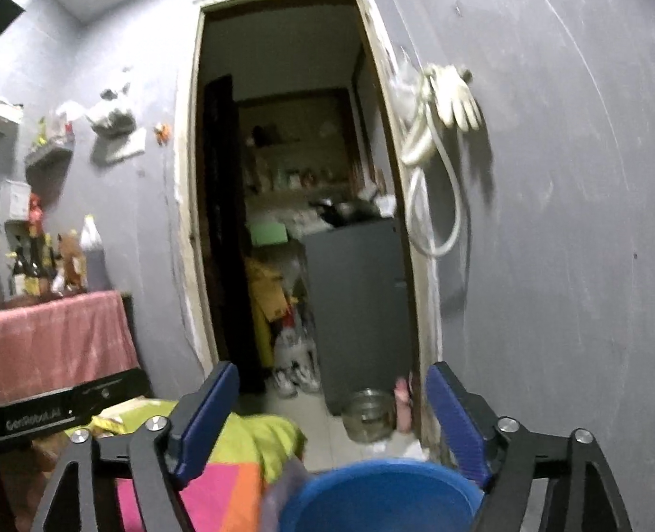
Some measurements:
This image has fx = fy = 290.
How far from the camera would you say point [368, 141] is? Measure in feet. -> 6.2 ft
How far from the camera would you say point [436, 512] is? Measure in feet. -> 1.0 ft
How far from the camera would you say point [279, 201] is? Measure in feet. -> 6.9 ft
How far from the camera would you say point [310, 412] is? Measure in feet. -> 4.3 ft
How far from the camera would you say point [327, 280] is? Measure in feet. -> 3.9 ft
